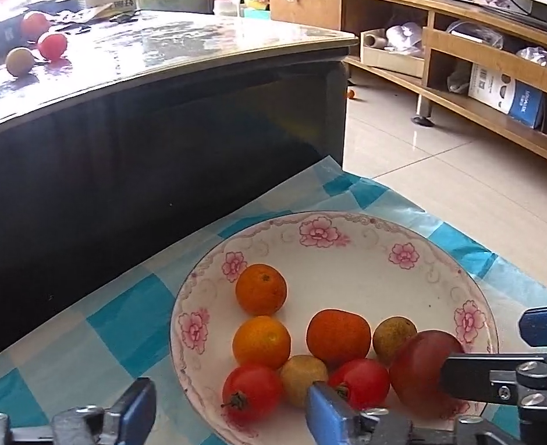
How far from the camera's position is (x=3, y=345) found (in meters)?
0.24

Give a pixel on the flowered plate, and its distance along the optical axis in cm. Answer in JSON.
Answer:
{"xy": [348, 239], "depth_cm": 29.3}

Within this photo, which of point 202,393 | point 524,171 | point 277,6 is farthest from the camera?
point 277,6

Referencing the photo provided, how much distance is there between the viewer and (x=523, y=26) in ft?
2.87

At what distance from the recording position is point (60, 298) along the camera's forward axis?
266 millimetres

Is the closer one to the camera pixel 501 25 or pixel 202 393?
pixel 202 393

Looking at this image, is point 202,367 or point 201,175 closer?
point 202,367

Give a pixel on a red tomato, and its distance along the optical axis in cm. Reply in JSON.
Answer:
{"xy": [252, 392], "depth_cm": 18.9}

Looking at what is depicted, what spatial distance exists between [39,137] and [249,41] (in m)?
0.17

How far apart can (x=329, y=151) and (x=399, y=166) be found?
2.378 feet

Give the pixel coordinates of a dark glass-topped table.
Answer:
(52, 129)

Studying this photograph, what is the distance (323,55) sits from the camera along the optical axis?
1.046 feet

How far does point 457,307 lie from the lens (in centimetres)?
24.6

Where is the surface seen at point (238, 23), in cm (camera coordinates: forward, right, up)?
(40.2, -3.0, 20.1)

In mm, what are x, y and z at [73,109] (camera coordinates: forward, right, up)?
(224, -112, 68)

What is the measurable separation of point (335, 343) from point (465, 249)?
165 mm

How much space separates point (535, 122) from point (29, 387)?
1.19 metres

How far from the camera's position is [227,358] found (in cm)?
23.2

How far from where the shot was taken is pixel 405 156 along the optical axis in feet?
3.58

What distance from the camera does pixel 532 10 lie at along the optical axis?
106.1 centimetres
